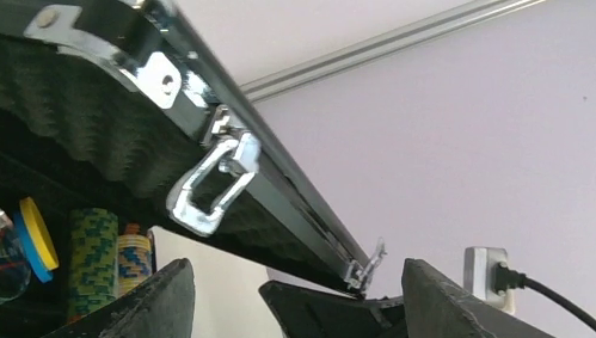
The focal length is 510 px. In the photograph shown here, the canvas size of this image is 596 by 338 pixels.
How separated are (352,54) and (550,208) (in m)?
0.404

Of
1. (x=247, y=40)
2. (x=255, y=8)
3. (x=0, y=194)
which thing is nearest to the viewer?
(x=0, y=194)

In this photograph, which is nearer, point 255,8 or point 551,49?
point 255,8

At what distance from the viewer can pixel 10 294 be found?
28.3 cm

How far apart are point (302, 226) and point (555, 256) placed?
2.174 feet

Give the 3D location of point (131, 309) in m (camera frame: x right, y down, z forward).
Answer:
(-0.034, 0.029, 0.102)

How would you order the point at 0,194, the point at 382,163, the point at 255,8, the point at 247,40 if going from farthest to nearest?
the point at 382,163 → the point at 247,40 → the point at 255,8 → the point at 0,194

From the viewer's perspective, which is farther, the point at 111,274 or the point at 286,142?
the point at 286,142

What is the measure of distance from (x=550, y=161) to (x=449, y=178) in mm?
153

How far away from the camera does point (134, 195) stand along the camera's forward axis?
37.4 cm

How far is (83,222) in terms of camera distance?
366 mm

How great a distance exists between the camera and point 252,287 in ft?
2.459

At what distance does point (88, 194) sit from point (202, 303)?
0.254 m

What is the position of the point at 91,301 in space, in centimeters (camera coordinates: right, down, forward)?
(-13.9, 8.9, 33.9)

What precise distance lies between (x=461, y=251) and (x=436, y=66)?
1.015 feet

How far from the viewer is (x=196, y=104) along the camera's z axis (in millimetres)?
146

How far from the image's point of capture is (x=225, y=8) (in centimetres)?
69.2

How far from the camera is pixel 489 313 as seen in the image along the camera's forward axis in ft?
0.325

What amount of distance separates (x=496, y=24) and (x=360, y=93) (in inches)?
9.71

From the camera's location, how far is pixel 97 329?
0.091 metres

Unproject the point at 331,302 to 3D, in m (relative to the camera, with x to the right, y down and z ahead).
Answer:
(0.023, 0.094, 0.353)

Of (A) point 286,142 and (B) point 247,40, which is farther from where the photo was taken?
(A) point 286,142

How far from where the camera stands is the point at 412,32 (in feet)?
2.848
